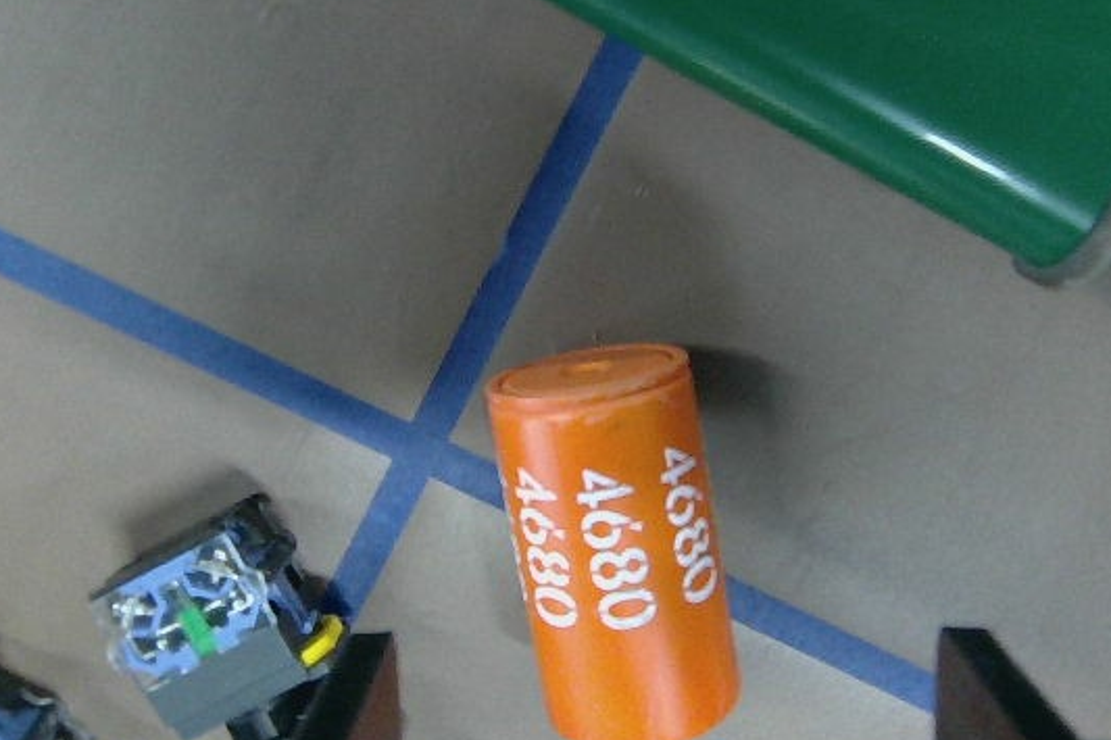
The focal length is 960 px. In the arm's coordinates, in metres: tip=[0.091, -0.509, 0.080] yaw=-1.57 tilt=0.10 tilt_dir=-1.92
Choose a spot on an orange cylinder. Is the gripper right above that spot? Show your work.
Orange cylinder: pixel (599, 436)
Spot straight below the gripper: (641, 559)
Error right in the picture ≈ -0.009 m
Error up in the picture ≈ 0.026 m
Picture right, in the arm's axes = (cos(yaw), sin(yaw)) = (cos(-1.57), sin(-1.57)) = (0.001, -1.000)
Picture up, in the arm's axes = (-sin(yaw), cos(yaw)) = (1.000, 0.001)
Move = error right · picture right + error up · picture up = -0.009 · (0.001, -1.000) + 0.026 · (1.000, 0.001) = (0.026, 0.009) m
Target = tip + move = (0.091, -0.509) + (0.026, 0.009) = (0.117, -0.500) m
Length of the move = √(0.026² + 0.009²) = 0.028 m
Lined up (within 0.02 m)? 0.028 ≥ 0.02, so no
